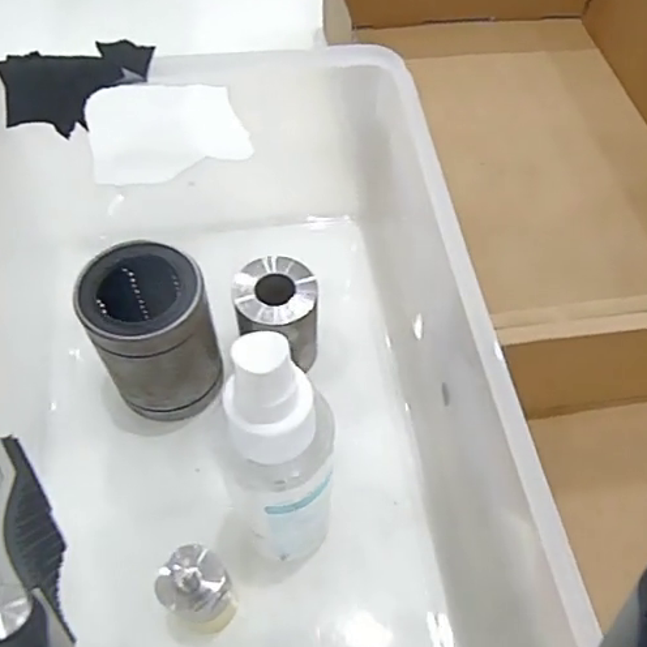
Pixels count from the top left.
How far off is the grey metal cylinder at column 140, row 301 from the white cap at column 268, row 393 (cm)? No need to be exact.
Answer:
Roughly 15 cm.
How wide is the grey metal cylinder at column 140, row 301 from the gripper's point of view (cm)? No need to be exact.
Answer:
That'd be about 5 cm.
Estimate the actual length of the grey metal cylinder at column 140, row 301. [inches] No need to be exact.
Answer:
It's about 3 in long.
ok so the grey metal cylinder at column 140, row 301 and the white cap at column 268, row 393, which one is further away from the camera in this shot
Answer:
The grey metal cylinder, it's more distant.
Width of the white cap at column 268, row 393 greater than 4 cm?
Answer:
nope
